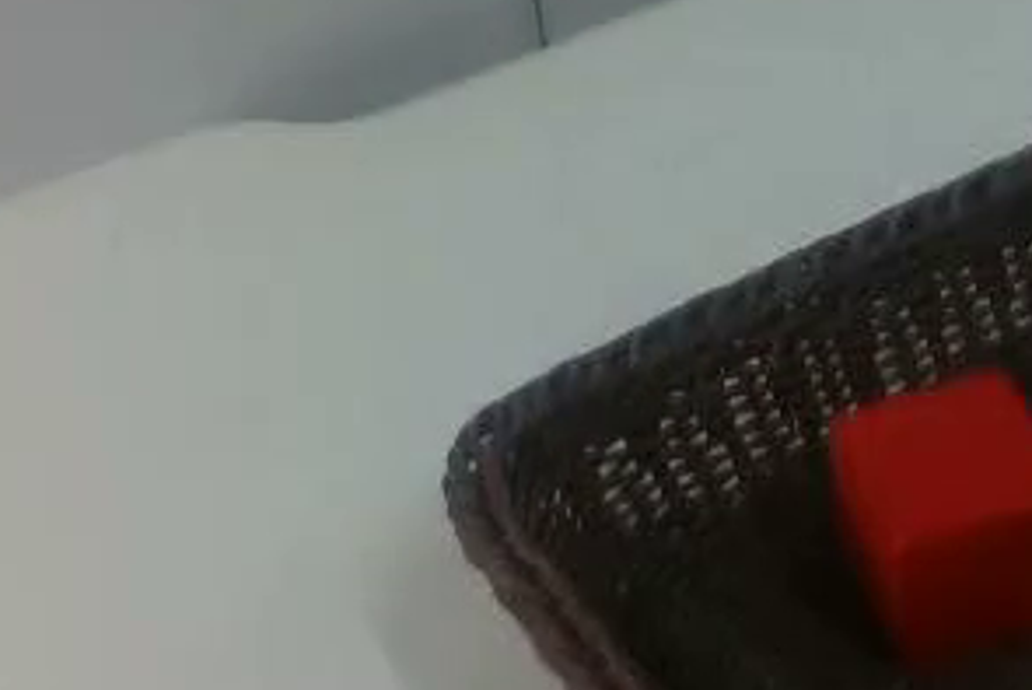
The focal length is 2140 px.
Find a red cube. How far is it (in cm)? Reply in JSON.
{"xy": [956, 499], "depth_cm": 53.2}
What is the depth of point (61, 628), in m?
0.62
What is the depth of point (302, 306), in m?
0.70
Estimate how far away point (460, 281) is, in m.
0.71
